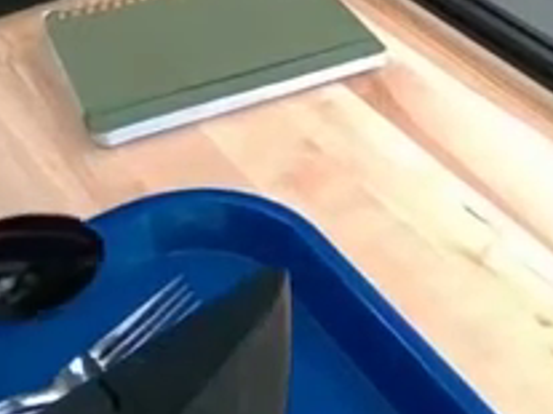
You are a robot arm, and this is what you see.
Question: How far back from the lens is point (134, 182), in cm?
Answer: about 45.2cm

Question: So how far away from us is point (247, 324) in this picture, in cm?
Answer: about 8.7cm

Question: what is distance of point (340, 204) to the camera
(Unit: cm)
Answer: about 43.4cm

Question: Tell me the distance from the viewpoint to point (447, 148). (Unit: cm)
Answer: about 46.0cm

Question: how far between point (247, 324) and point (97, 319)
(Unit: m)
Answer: about 0.311m

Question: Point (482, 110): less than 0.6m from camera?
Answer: yes

